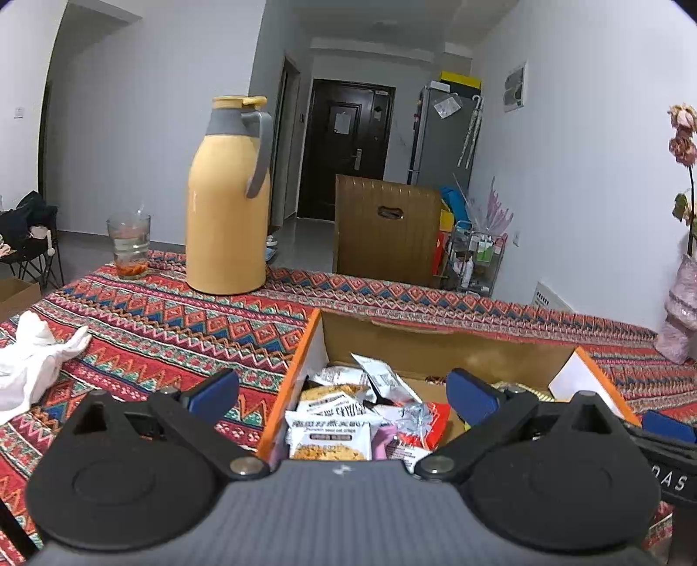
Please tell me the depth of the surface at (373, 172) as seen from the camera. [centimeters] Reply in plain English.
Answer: In this image, the depth of the surface at (373, 172) is roughly 448 cm.
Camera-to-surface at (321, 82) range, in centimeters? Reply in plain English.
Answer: The surface at (321, 82) is at a depth of 399 cm.
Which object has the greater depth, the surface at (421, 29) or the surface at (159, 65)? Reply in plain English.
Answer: Between the surface at (421, 29) and the surface at (159, 65), the more distant from the lens is the surface at (421, 29).
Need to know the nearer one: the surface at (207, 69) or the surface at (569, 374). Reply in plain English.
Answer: In the depth comparison of the surface at (207, 69) and the surface at (569, 374), the closer one is the surface at (569, 374).
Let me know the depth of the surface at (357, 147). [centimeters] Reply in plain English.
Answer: The camera depth at the surface at (357, 147) is 436 cm.
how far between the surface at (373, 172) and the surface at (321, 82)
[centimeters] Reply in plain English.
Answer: Measured point to point, the surface at (373, 172) and the surface at (321, 82) are 157 cm apart.
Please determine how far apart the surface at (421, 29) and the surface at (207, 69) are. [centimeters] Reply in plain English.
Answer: Straight-line distance, the surface at (421, 29) to the surface at (207, 69): 246 cm.
